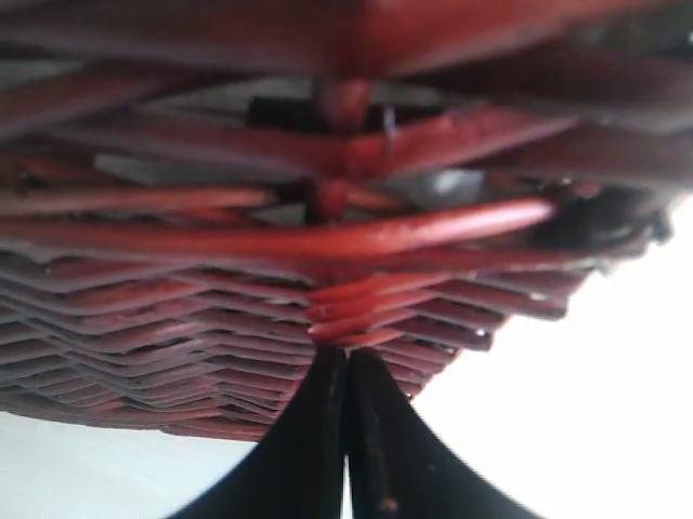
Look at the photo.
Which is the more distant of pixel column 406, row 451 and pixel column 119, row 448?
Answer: pixel column 119, row 448
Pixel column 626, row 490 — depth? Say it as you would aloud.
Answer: twenty-six centimetres
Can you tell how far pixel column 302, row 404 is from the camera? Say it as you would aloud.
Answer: nine centimetres
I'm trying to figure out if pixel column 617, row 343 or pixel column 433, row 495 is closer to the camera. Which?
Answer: pixel column 433, row 495
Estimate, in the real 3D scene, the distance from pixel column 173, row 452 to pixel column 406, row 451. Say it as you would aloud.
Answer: twenty centimetres
